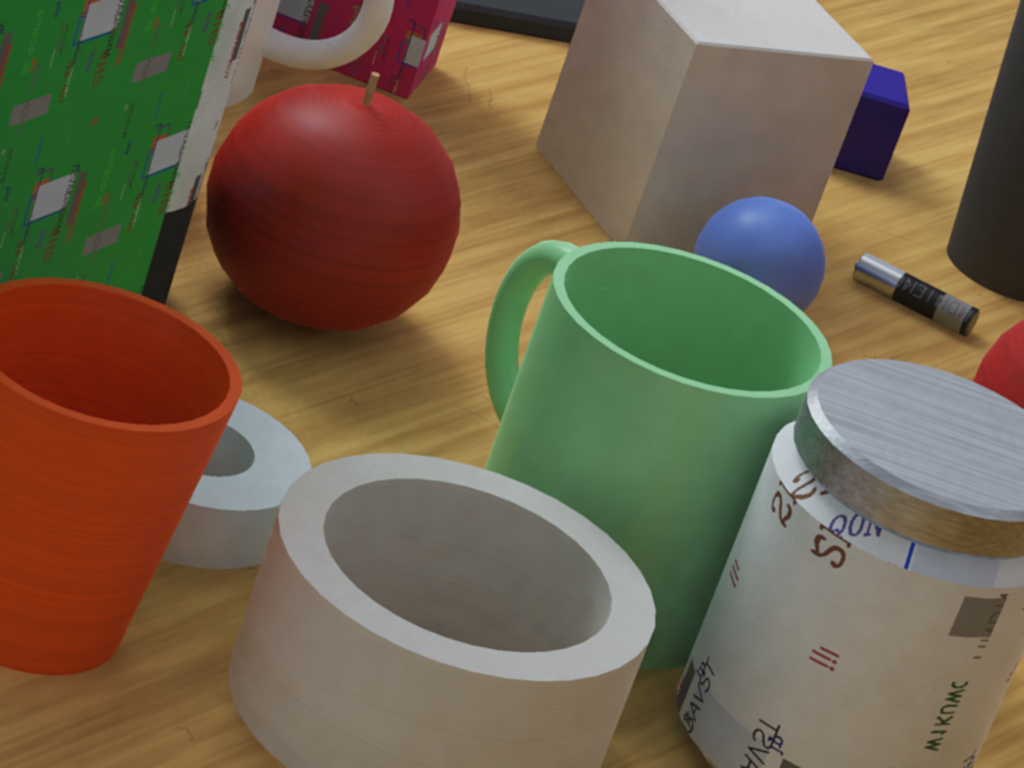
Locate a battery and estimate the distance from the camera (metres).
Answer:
[915, 294], 1.270 metres

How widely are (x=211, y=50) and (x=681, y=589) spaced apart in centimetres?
19.2

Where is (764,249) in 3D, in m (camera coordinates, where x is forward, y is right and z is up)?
(1.199, 0.080, 0.043)

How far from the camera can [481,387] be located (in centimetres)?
113.5

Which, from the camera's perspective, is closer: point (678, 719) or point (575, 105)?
point (678, 719)

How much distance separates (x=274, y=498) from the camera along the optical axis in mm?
1003

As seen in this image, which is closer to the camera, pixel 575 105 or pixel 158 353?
pixel 158 353

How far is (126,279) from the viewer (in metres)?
1.036

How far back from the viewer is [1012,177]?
1290 millimetres

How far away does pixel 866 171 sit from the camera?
1361 mm

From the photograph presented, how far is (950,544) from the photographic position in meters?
0.936

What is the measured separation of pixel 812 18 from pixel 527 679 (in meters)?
0.411

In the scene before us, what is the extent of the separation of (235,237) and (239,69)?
154 millimetres

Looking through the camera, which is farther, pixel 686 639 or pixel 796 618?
pixel 686 639

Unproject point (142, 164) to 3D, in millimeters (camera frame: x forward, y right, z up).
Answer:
(1011, -99, 59)

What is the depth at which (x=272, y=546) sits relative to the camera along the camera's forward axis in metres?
0.938

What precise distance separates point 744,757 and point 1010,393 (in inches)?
7.83

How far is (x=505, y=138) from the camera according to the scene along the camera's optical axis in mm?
1297
